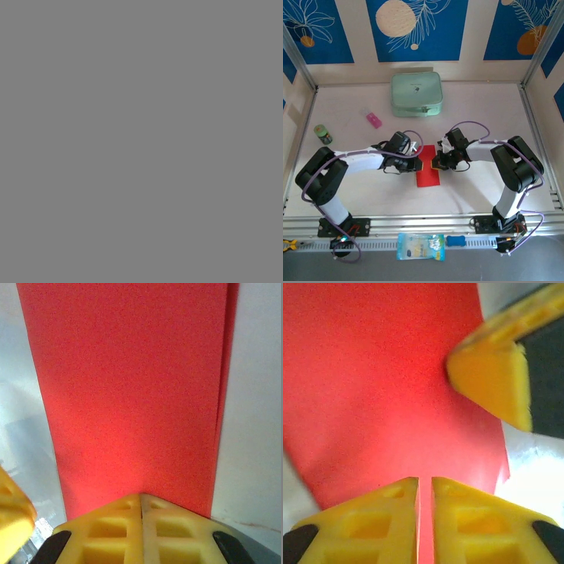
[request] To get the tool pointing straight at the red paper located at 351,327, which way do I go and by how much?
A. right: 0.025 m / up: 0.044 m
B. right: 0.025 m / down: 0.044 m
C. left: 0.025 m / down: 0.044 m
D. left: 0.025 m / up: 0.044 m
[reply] D. left: 0.025 m / up: 0.044 m
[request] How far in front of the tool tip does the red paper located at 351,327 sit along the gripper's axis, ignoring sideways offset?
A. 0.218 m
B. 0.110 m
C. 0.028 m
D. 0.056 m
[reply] C. 0.028 m
